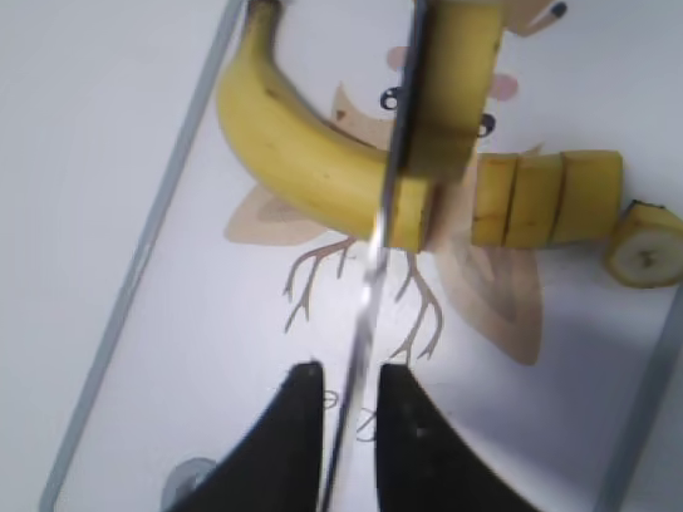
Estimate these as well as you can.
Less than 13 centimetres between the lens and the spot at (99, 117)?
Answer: no
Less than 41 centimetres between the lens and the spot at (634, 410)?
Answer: yes
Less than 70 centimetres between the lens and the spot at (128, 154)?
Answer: yes
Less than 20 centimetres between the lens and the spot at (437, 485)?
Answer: yes
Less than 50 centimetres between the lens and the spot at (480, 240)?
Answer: yes
